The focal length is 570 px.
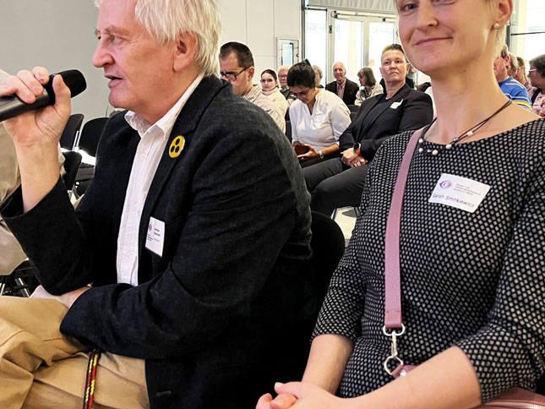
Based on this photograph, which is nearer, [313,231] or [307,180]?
[313,231]

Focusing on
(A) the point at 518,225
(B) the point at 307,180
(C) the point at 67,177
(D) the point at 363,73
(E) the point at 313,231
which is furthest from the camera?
(D) the point at 363,73

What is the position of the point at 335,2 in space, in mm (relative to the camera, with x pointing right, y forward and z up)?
(1123, 9945, 3591)

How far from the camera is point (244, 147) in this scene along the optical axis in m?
1.26

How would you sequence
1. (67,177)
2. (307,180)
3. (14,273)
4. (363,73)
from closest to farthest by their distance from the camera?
(14,273), (67,177), (307,180), (363,73)

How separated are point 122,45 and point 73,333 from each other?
664mm

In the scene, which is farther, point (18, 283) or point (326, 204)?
point (326, 204)

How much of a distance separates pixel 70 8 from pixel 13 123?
6876 mm

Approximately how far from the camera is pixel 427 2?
1046mm

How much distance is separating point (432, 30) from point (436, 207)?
33 centimetres

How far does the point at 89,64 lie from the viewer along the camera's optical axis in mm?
7825

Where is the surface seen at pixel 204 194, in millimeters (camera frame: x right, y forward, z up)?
(-146, 1252, 22)

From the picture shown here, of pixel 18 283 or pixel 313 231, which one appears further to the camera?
pixel 18 283

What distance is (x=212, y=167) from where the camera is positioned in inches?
49.7

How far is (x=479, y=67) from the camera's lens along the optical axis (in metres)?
1.06

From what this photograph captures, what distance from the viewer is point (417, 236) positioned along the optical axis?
1005mm

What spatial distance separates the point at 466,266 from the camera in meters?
0.93

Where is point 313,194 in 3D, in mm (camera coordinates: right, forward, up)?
(288, 4037, 70)

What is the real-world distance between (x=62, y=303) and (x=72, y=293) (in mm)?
58

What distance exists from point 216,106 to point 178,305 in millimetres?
474

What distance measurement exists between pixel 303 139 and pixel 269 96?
485 millimetres

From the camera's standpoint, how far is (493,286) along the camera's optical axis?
0.94m

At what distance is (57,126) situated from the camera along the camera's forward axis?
1.46 meters
